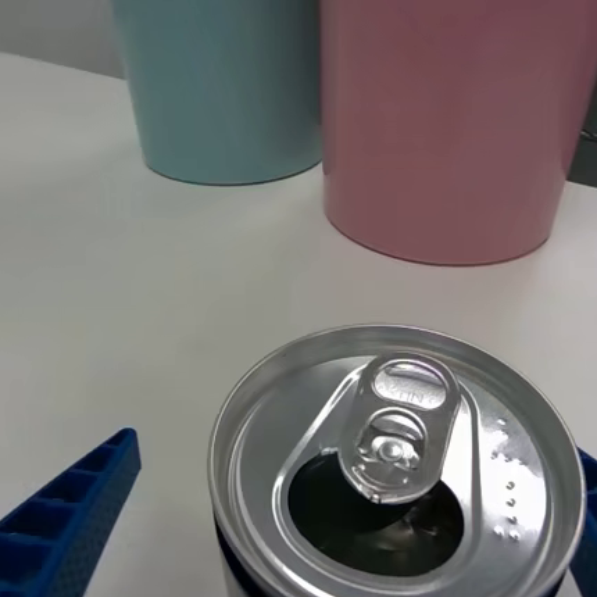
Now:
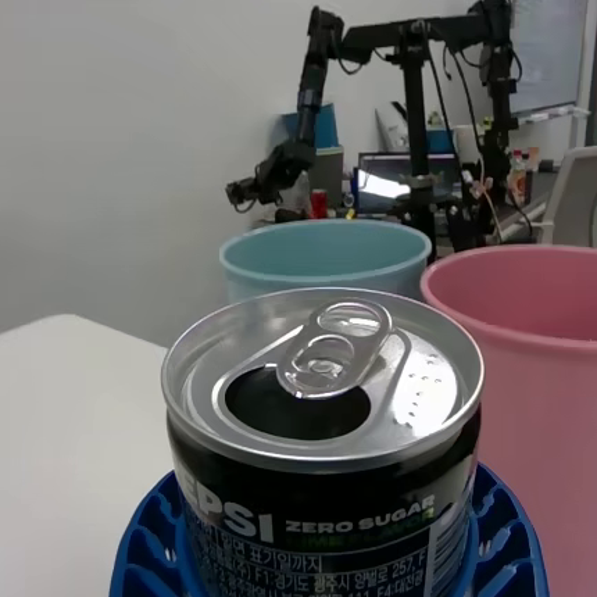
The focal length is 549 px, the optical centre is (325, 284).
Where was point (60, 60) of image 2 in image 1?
out of view
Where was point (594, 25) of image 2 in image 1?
out of view
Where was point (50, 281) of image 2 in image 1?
out of view
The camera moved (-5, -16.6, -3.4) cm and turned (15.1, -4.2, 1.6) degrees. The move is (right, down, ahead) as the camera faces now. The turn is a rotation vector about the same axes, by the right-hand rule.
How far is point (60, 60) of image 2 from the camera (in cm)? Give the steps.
Match in image 1: out of view, so can't triangulate
Depth: about 132.0 cm
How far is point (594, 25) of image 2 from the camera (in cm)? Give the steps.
Match in image 1: out of view, so can't triangulate
Depth: about 584.8 cm
